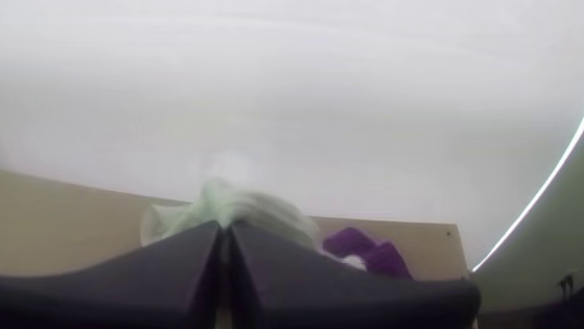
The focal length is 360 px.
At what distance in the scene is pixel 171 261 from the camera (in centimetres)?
6.2

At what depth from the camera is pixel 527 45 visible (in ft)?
1.452

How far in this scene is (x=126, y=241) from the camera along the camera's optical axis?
0.455 metres

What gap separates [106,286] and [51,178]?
809 mm

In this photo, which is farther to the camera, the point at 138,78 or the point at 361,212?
the point at 361,212

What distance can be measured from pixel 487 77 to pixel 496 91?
0.113ft

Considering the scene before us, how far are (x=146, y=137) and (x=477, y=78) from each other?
0.552m

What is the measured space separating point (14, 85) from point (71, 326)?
691mm

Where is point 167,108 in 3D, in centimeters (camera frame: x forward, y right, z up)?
(53.6, -19.5, 8.8)

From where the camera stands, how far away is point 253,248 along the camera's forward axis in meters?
0.072

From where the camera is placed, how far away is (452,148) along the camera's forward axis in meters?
0.585

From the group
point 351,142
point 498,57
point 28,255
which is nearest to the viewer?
point 28,255

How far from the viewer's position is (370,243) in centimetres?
44.5

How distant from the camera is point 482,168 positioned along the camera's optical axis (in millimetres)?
620

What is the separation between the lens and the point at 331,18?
0.436 m

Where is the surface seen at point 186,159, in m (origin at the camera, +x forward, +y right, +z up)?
(0.610, -0.184, 0.008)

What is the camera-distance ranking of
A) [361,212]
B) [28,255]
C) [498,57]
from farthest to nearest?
[361,212]
[498,57]
[28,255]

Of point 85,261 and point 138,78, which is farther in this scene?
point 138,78

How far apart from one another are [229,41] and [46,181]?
385 millimetres

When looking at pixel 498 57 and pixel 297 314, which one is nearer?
pixel 297 314

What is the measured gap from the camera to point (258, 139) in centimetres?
57.5

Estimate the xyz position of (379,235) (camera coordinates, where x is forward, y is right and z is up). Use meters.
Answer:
(0.515, 0.132, -0.105)

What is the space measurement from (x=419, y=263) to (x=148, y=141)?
0.483m
